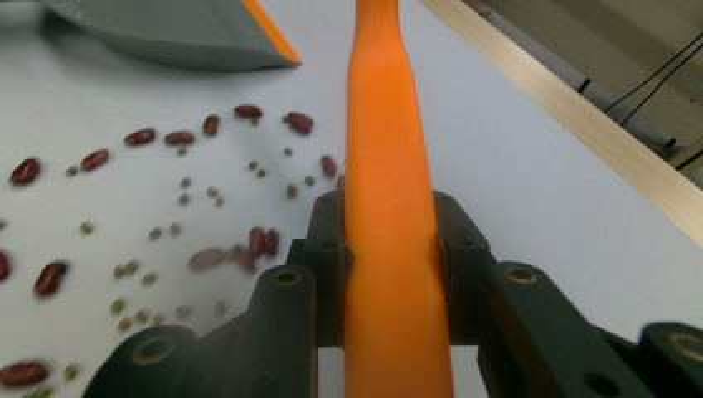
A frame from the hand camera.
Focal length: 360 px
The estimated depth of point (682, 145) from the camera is 107.8 centimetres.
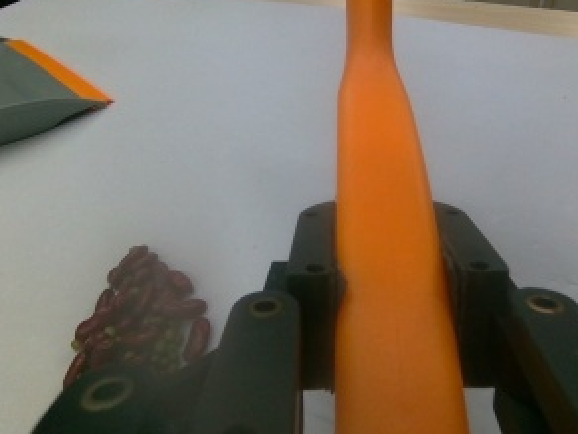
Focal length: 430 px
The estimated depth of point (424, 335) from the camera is 7.3 centimetres.
